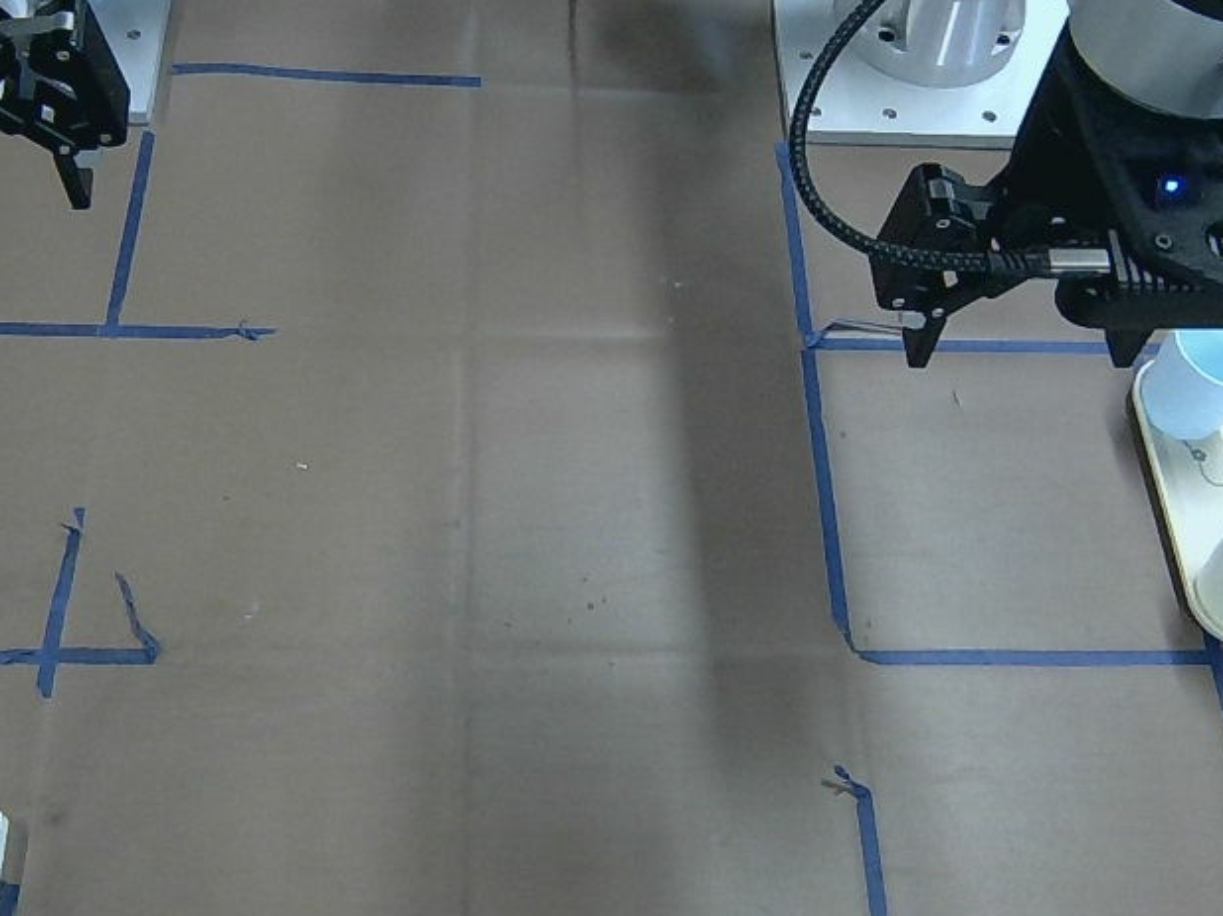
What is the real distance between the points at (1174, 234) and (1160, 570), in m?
0.531
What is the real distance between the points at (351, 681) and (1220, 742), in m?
0.532
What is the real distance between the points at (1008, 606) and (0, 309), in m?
0.712
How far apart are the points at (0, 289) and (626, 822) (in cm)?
57.5
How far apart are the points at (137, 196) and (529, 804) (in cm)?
54.2
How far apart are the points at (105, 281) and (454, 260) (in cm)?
24.8
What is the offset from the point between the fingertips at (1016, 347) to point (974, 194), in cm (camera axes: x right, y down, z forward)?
-4.4, -5.1, -8.8
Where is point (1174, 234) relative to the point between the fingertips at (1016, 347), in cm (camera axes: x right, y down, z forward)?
-0.8, -2.2, -18.1
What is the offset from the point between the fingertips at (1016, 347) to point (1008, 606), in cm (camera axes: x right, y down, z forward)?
8.3, 14.6, 27.5
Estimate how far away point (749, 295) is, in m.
0.995
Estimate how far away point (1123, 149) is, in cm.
44.9
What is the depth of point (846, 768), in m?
0.828
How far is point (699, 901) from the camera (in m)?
0.786
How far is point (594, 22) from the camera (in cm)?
112.2
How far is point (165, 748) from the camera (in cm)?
81.9
